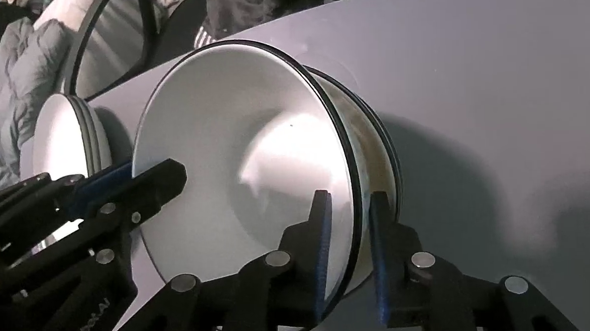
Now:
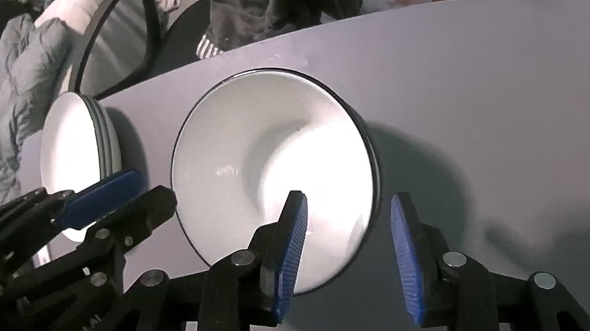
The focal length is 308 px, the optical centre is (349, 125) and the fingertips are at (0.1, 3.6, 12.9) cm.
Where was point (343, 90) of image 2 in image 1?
[345, 76]
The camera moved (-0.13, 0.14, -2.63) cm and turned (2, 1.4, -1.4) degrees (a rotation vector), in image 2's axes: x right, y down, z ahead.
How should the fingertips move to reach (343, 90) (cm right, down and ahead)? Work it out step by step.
In image 1: (345, 76)
Lens distortion: small
Without the rotation = (345, 76) rotated by (-2, -1.4, 1.4) degrees = (339, 87)
Parallax in x = 339 − 343 = -4 px, too small to triangulate
Estimated depth ≈ 21.9 cm
Right of the camera = (x − centre x) × depth / focal length = (343 − 349) × 21.9 / 308 = -0.4 cm
Down from the camera = (y − centre y) × depth / focal length = (90 − 125) × 21.9 / 308 = -2.5 cm
Offset = (right, down, depth) − fingertips = (-0.4, -2.5, 21.9) − (0.1, 3.6, 12.9) = (-0.5, -6.1, 9.0) cm
Would closing now pinch that exact spot? no
